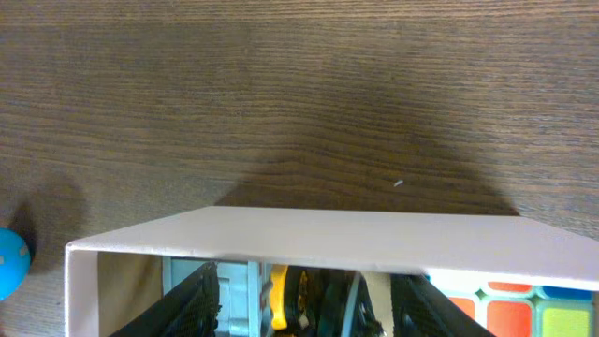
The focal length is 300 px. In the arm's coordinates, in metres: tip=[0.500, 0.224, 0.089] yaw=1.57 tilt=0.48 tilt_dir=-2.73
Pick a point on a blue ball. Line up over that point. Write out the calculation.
Blue ball: pixel (15, 257)
Spot straight below the gripper: (328, 225)
Offset right in the image ≈ -0.221 m
Offset up in the image ≈ -0.029 m
Image right, in the arm's axes = (cos(yaw), sin(yaw)) = (cos(1.57), sin(1.57)) = (0.001, 1.000)
Image up, in the arm's axes = (-sin(yaw), cos(yaw)) = (-1.000, 0.001)
Move = offset right × image right + offset up × image up = -0.221 × (0.001, 1.000) + (-0.029) × (-1.000, 0.001) = (0.029, -0.221) m
Target = tip + move = (0.500, 0.224) + (0.029, -0.221) = (0.529, 0.003) m
Distance to move = √(0.029² + (-0.221)²) = 0.223 m
Lined up before moving (within 0.02 m)? 0.223 ≥ 0.02, so no
